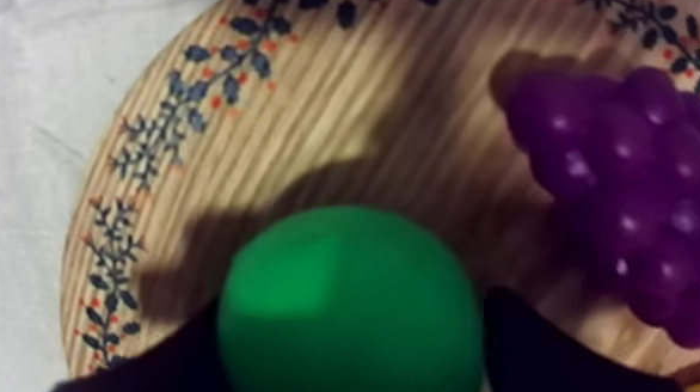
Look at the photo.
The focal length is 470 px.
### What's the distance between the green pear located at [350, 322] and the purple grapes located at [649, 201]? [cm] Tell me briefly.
The distance is about 6 cm.

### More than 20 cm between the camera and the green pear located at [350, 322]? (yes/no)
No

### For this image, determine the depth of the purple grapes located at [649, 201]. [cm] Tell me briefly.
Its depth is about 8 cm.

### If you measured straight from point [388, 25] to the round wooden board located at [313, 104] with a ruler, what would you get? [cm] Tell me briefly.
About 3 cm, straight-line.

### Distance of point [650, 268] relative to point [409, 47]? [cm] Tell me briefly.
8 cm

